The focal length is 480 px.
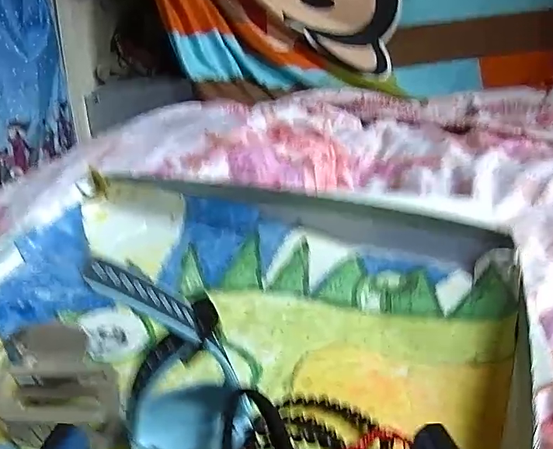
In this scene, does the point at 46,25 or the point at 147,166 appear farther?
the point at 46,25

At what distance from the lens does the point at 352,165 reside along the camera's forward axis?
67.7cm

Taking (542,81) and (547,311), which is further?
(542,81)

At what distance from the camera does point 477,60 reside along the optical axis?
1.363m

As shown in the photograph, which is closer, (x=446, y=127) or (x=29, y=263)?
(x=29, y=263)

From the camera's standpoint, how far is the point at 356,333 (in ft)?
0.855

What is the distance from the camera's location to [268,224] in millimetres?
349

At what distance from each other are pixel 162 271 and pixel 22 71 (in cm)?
97.0

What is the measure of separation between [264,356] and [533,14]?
59.75 inches

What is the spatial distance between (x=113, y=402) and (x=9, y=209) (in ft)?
1.198

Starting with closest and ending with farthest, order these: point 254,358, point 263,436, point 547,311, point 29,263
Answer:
point 263,436
point 254,358
point 547,311
point 29,263

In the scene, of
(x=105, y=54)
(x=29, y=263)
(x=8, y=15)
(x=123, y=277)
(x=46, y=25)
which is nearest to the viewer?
(x=123, y=277)

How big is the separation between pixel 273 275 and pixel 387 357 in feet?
0.330

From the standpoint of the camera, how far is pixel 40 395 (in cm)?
19.3

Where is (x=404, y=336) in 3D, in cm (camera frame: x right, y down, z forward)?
(7.1, 6.0, 25.2)

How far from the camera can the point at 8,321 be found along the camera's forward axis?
0.276 m

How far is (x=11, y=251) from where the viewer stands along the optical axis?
0.324 meters

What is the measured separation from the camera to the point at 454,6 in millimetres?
1335

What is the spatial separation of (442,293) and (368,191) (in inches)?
13.66

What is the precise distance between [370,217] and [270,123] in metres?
0.358

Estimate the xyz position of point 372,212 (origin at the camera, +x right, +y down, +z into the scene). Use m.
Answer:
(0.067, -0.009, 0.328)

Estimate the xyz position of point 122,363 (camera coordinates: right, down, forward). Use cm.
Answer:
(-8.5, 7.6, 24.6)

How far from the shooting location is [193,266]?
0.326 meters
